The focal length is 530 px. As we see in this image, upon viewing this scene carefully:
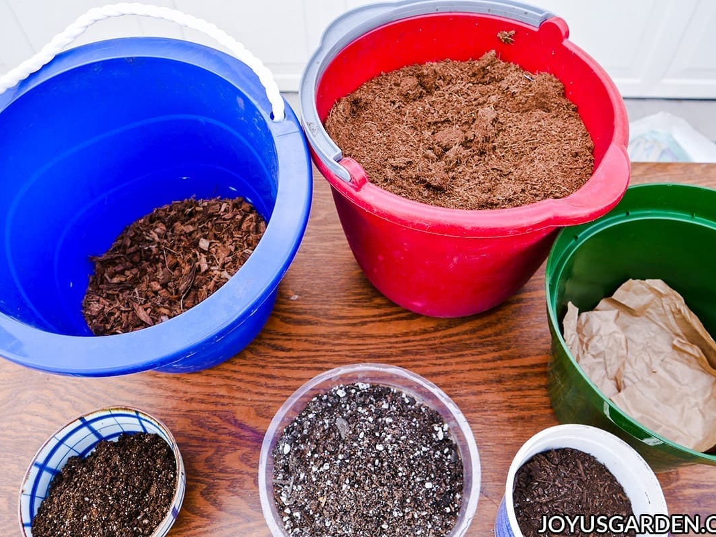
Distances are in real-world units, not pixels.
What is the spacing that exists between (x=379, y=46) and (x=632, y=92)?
1.37 m

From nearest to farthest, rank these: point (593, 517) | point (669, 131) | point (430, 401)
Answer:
point (593, 517) → point (430, 401) → point (669, 131)

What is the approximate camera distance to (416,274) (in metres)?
0.66

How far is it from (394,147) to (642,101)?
4.87 ft

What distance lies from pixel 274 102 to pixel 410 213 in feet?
0.69

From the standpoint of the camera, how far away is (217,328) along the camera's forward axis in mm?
506

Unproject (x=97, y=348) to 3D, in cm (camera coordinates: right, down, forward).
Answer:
(-25, 8, 51)

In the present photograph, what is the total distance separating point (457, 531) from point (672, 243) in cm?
46

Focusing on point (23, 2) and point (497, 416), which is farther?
point (23, 2)

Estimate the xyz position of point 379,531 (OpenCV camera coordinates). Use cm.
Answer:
(2, 30, 59)

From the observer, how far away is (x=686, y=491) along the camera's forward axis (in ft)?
2.09

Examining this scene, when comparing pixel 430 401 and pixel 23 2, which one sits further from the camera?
pixel 23 2

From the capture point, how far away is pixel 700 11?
1475 millimetres

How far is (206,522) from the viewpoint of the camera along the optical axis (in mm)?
626

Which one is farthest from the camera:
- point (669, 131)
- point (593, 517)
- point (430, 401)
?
point (669, 131)

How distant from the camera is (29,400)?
2.35ft

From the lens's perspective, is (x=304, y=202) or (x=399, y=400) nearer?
(x=304, y=202)

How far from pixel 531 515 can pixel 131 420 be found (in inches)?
18.5

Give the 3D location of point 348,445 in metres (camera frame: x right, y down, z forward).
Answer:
(-0.01, 0.21, 0.64)

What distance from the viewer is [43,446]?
0.59m

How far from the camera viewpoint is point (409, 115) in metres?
0.73

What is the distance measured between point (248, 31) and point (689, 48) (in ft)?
4.31

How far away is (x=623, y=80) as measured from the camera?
1711 mm
